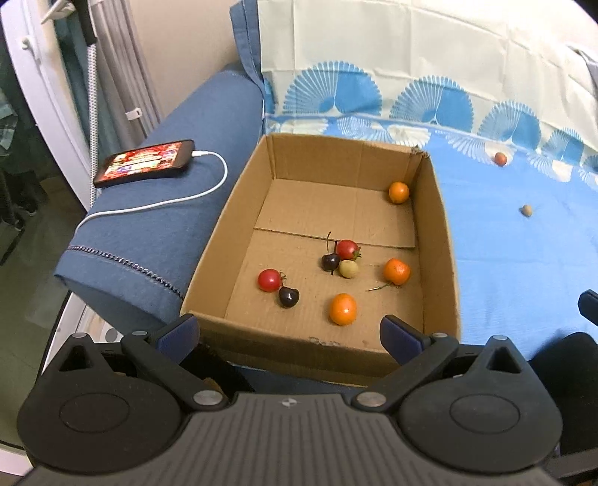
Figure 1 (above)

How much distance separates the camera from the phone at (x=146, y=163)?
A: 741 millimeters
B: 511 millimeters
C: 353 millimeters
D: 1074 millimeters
C
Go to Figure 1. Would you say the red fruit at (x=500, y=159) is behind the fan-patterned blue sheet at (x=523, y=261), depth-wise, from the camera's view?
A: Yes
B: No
A
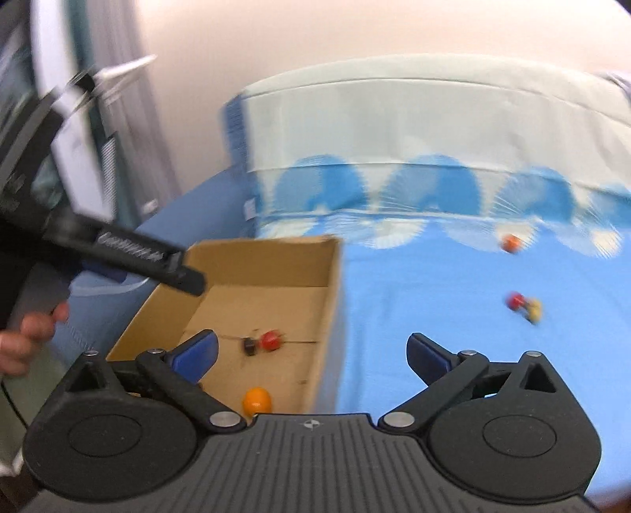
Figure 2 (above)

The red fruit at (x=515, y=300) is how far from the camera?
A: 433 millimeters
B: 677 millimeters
A
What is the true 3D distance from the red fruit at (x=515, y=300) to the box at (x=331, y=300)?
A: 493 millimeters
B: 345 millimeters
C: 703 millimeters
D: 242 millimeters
B
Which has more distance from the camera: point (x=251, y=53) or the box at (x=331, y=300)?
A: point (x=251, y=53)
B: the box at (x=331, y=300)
A
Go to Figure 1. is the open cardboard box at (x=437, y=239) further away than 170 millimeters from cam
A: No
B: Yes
B
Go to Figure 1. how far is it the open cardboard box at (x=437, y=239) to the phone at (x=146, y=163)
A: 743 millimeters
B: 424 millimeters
B
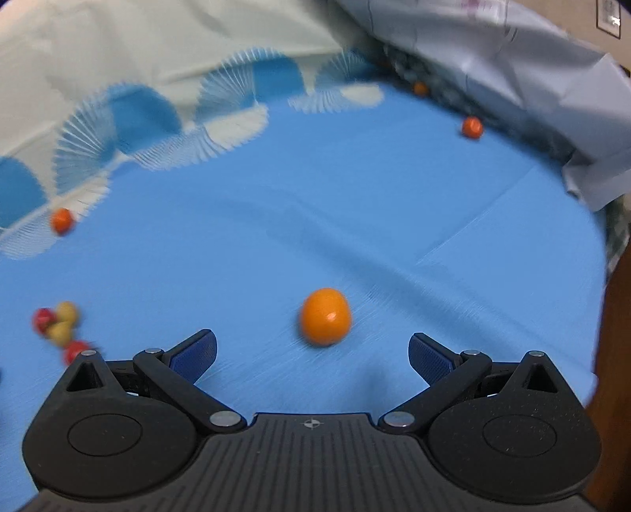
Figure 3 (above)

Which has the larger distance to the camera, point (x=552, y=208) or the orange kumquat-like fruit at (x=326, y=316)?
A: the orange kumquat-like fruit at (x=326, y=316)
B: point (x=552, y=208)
B
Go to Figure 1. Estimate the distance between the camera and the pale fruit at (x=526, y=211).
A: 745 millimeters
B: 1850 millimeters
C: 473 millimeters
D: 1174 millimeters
C
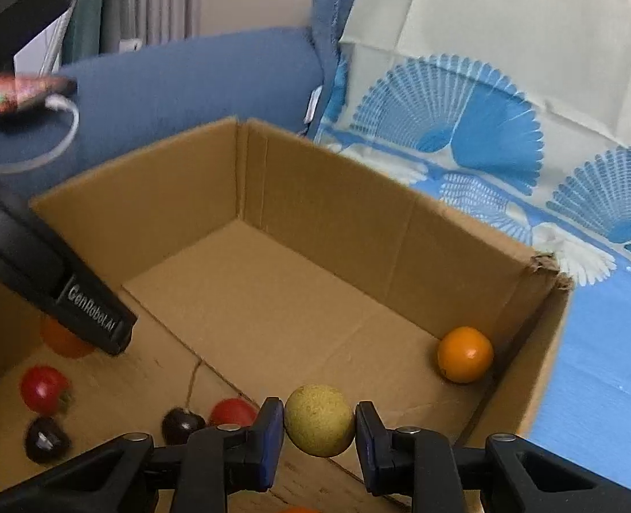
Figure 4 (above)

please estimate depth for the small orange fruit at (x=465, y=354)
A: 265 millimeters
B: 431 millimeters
A
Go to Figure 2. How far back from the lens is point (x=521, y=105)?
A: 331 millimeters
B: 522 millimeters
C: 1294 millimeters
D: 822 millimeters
B
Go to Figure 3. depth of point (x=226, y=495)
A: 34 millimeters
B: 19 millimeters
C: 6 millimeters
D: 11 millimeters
A
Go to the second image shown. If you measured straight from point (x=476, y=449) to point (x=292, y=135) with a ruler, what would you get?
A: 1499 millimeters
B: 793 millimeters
B
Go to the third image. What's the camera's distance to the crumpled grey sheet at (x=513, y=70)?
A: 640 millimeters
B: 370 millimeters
B
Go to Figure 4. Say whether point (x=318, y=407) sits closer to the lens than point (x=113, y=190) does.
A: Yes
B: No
A
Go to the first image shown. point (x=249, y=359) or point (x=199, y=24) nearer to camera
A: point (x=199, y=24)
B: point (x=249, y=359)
B
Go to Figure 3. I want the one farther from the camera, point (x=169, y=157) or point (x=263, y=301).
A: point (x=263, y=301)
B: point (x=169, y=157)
B
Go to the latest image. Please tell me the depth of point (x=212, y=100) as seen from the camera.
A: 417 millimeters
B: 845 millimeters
A
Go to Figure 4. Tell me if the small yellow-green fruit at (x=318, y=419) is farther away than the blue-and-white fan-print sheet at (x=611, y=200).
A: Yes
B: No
B
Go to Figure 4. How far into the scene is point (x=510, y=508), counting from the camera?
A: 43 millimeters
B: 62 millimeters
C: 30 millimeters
B
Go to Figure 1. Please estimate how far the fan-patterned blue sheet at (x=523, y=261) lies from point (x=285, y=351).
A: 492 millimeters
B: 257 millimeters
A
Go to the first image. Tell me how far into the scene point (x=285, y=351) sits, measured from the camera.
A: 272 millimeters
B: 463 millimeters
A
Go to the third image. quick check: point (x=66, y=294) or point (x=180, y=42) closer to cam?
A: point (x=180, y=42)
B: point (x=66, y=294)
B
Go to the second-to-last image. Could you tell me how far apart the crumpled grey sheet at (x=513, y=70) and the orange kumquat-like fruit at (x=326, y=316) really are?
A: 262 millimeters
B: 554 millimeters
B
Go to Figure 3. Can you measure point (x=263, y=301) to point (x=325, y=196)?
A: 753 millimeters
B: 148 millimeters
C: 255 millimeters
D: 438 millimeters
B
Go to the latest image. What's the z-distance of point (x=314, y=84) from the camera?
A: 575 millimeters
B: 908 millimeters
A
